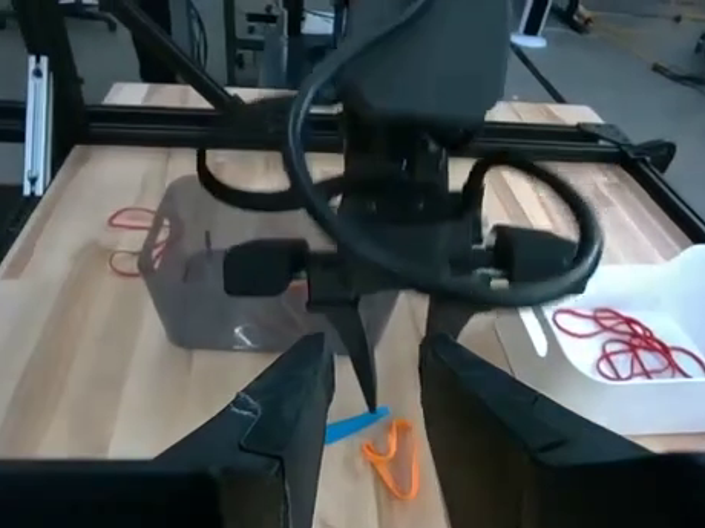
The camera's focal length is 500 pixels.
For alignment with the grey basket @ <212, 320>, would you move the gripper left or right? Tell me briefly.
Left, as far as I can tell.
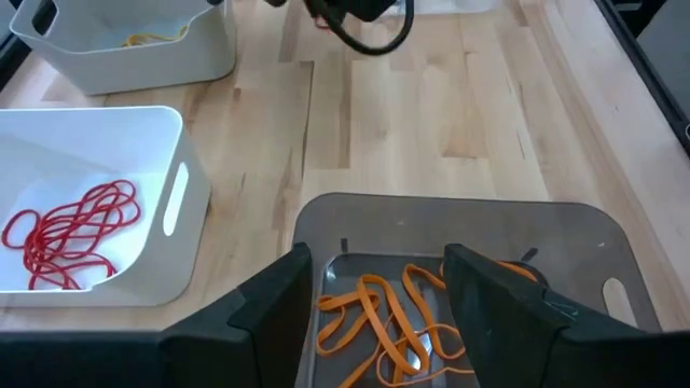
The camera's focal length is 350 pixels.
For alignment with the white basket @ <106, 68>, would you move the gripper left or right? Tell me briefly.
Left, as far as I can tell.
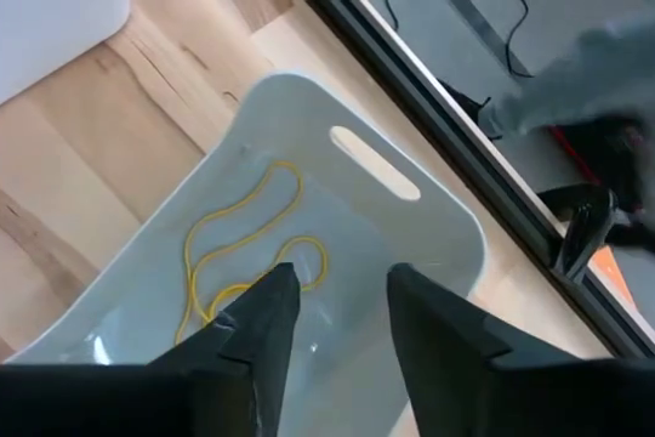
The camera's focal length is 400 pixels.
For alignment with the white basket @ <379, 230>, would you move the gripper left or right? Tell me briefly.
Right, as far as I can tell.
